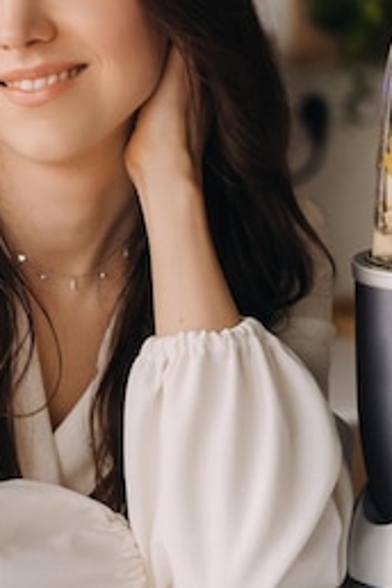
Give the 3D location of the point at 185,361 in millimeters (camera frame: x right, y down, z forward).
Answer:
(-8, 51, 1875)

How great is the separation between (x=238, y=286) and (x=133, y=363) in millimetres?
116

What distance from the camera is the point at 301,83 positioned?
3.85 meters

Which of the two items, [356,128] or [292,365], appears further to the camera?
[356,128]

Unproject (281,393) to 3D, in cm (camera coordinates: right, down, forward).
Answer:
(7, 8, 189)

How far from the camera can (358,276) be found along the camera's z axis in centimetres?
183

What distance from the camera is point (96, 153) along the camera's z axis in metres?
1.97

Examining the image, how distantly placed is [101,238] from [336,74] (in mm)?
1881

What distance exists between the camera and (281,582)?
1.79 m

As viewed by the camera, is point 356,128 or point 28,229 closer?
point 28,229

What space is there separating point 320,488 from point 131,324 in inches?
10.1

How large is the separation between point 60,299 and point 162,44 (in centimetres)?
24

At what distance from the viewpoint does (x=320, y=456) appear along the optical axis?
73.5 inches

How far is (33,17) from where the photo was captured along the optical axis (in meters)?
1.83

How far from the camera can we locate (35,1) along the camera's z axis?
1.83m

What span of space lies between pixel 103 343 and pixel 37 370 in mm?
75

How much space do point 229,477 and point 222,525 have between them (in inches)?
1.6

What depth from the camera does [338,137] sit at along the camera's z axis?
3872mm

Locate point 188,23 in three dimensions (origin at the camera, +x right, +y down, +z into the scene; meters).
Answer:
(-0.01, -0.21, 1.91)

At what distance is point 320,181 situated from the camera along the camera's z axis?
3.86 m

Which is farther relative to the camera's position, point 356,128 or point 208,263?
point 356,128
